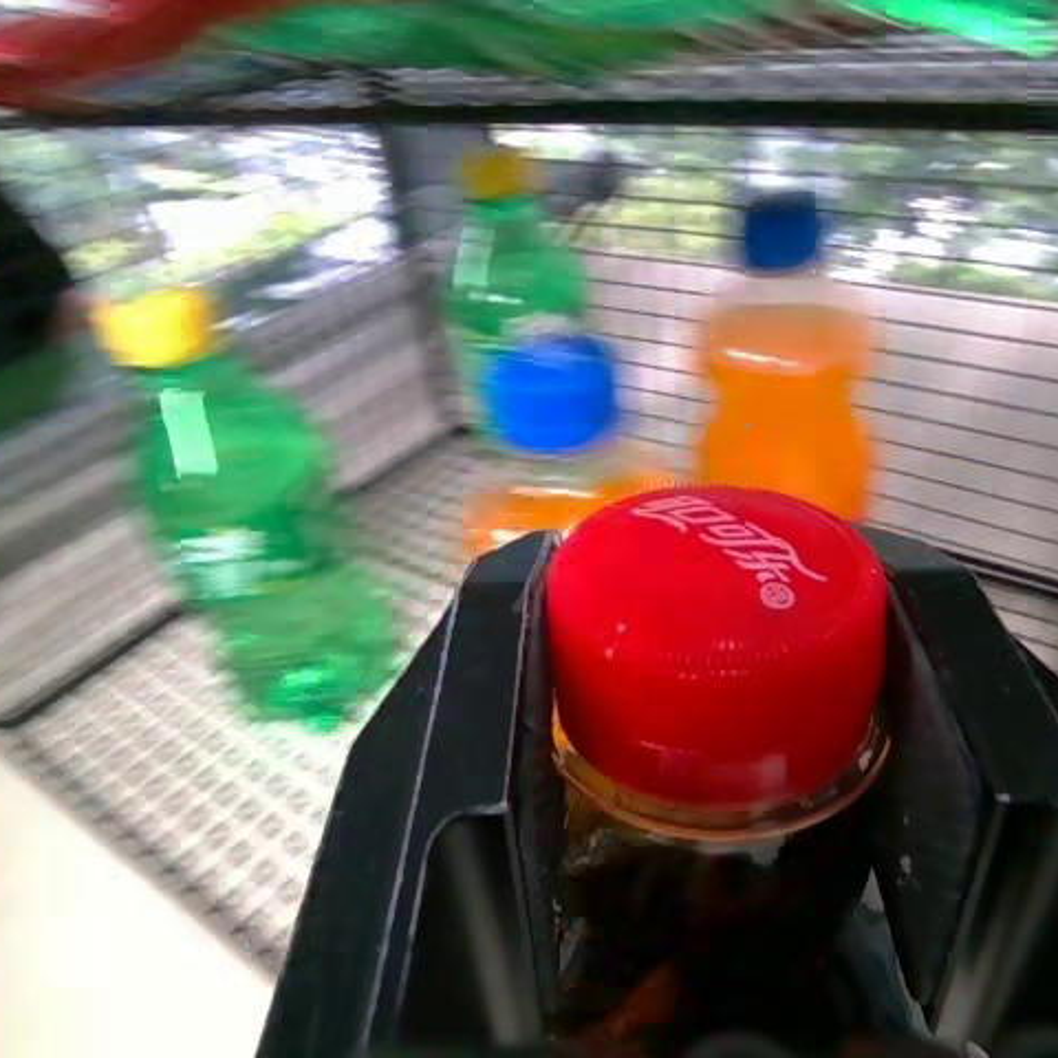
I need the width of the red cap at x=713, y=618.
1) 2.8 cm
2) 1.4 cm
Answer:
1)
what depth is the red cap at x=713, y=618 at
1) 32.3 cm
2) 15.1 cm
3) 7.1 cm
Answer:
3)
